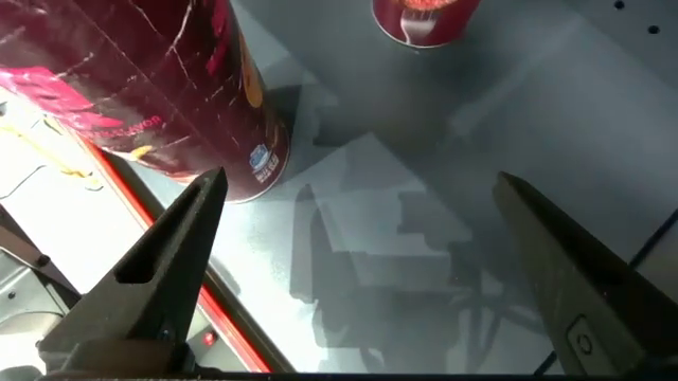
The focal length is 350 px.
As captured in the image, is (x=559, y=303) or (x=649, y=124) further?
(x=649, y=124)

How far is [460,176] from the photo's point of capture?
21.4 centimetres

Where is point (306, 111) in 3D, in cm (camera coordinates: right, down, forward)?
(-2.0, -5.1, 22.5)

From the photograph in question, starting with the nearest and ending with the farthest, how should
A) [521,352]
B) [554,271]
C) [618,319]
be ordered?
[618,319] < [554,271] < [521,352]

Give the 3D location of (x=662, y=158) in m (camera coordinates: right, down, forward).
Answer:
(0.208, -0.021, 0.220)

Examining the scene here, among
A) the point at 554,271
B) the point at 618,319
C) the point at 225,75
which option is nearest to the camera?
the point at 618,319

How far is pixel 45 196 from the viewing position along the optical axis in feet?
3.976

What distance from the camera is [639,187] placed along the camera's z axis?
215 mm

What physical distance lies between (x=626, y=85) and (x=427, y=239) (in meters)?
0.177

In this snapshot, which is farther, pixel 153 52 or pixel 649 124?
pixel 649 124

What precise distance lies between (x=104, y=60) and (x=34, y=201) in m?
1.519

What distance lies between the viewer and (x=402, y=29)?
0.733ft

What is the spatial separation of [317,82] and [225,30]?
0.438ft

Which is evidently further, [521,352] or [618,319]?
[521,352]

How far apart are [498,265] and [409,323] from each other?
0.063 meters

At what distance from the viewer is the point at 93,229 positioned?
116.6cm

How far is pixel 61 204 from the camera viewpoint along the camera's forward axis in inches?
47.30

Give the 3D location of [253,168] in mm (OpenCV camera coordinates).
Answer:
(-42, -11, 173)

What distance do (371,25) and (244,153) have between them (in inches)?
5.83

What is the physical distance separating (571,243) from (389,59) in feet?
0.591

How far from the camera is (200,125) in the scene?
0.381ft

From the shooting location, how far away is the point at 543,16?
0.242 meters

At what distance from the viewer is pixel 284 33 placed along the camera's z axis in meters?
0.243
